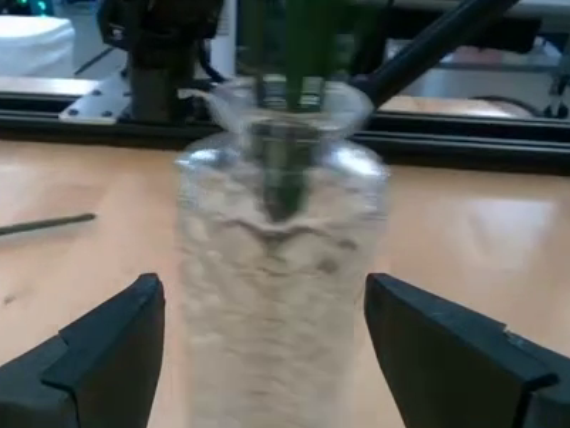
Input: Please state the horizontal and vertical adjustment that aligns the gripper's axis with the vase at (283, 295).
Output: 4mm right, 2mm up
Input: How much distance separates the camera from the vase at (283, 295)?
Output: ~108mm
